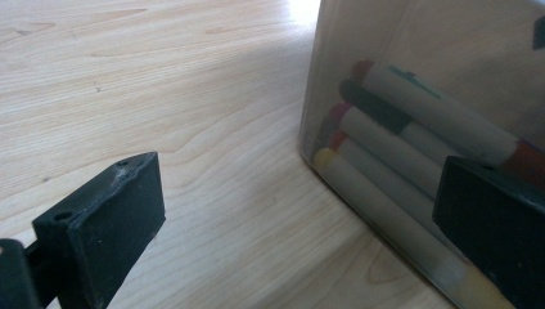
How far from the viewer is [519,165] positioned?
2.97 inches

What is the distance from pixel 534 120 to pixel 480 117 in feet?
0.037

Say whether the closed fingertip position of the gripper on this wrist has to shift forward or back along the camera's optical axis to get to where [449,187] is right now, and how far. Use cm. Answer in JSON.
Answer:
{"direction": "back", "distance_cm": 3.1}

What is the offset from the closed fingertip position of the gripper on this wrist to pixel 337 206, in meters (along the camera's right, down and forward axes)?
(0.027, 0.022, 0.044)

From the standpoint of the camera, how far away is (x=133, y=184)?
7.3 cm

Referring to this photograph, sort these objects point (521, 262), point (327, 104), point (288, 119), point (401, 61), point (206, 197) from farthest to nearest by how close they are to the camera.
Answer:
point (288, 119)
point (206, 197)
point (327, 104)
point (401, 61)
point (521, 262)

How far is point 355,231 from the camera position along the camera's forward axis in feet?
0.495

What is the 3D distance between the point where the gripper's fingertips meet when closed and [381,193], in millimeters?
51

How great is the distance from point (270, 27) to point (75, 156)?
0.193m

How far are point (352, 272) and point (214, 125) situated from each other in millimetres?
119

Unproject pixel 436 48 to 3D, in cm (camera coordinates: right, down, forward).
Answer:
(4.7, -3.1, 7.9)

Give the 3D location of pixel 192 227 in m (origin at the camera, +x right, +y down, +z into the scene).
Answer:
(-0.041, 0.037, 0.142)

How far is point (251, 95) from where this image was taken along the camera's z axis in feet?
0.669

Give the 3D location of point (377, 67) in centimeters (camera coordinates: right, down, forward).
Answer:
(3.6, -3.0, 9.5)

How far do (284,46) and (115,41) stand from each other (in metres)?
0.139

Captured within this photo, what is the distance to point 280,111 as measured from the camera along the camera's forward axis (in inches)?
7.81

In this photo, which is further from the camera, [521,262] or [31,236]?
[31,236]

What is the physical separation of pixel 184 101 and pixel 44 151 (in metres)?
0.085

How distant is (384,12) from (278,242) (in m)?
0.109

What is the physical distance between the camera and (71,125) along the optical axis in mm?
170

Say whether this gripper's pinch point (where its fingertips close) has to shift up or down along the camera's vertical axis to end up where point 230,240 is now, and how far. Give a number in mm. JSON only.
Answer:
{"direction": "down", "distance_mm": 35}

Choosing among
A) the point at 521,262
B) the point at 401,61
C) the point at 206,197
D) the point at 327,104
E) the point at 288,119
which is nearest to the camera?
the point at 521,262

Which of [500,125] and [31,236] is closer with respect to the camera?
[500,125]

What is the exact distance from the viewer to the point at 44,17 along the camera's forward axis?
228 mm

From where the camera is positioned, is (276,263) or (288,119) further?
(288,119)

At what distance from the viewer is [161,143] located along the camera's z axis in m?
0.170

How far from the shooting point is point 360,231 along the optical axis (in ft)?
0.497
